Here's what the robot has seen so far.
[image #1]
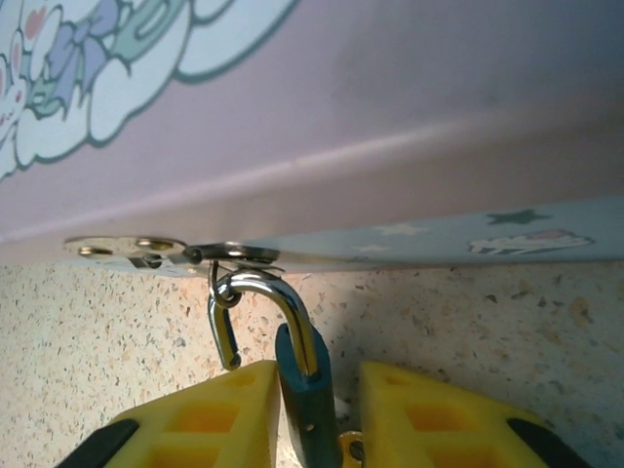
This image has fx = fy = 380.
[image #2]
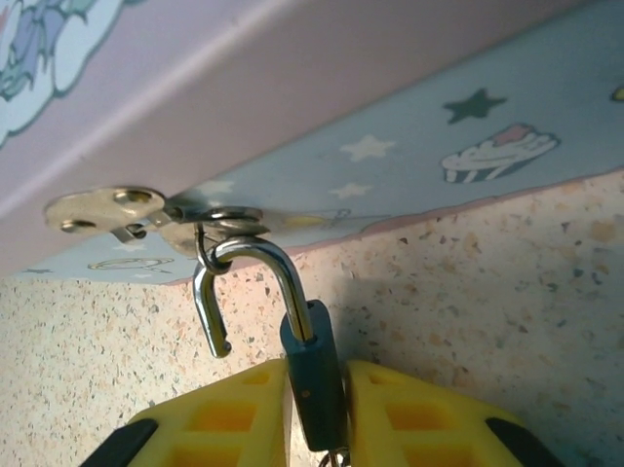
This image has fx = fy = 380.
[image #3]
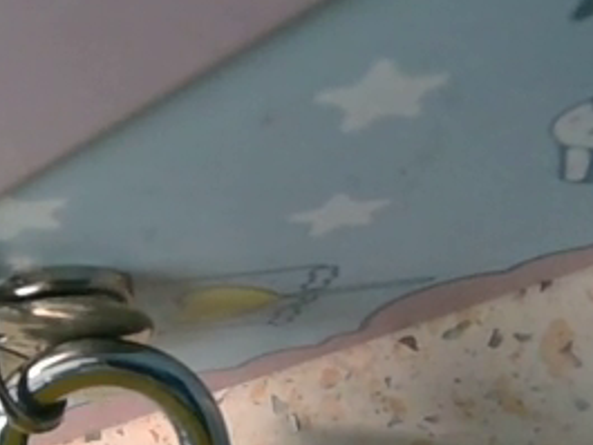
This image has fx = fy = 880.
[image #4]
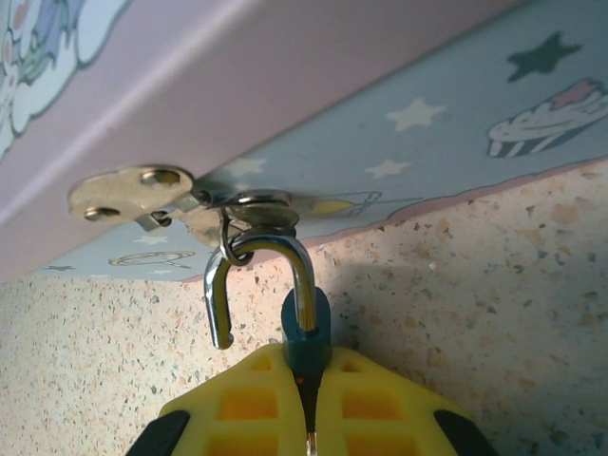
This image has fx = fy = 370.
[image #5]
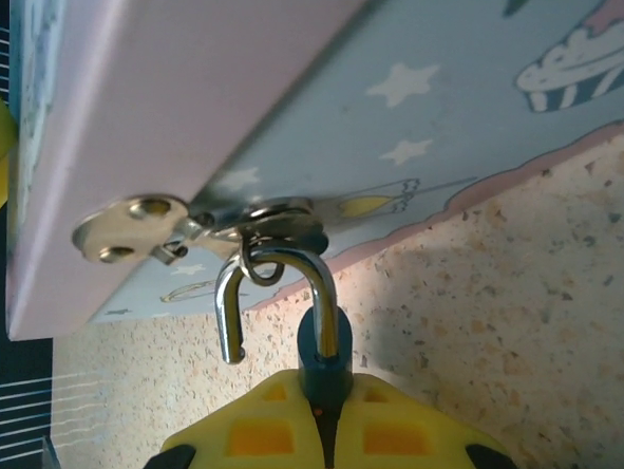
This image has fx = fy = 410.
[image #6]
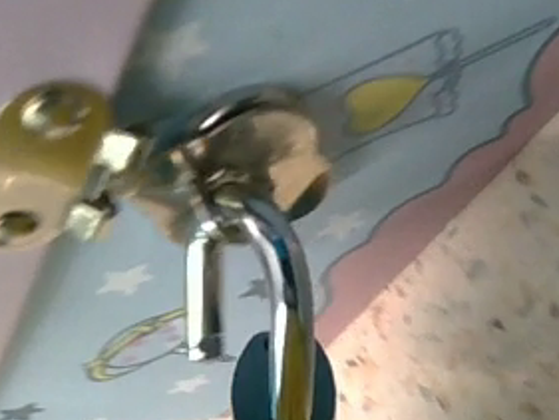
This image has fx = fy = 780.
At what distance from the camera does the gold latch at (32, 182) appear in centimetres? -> 6.7 cm
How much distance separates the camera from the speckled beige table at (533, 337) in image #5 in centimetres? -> 7.5 cm
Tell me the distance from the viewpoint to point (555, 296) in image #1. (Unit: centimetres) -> 7.8 cm
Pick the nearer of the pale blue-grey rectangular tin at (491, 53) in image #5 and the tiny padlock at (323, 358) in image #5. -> the pale blue-grey rectangular tin
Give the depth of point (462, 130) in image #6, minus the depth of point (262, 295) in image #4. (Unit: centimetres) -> -3.0 cm
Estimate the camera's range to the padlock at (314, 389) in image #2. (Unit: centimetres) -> 8.5 cm
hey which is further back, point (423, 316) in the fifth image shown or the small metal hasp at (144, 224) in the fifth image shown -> point (423, 316) in the fifth image shown
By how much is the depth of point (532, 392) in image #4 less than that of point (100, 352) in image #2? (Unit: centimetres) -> 10.4 cm
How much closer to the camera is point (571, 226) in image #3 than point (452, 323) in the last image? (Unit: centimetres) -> 3.8 cm
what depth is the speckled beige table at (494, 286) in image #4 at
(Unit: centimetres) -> 8.0 cm
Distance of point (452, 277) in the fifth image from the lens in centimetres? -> 8.9 cm
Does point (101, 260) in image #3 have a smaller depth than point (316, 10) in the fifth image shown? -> no
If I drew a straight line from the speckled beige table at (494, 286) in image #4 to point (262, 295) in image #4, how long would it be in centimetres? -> 6.9 cm
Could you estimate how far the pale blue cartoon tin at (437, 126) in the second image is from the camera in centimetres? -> 5.2 cm
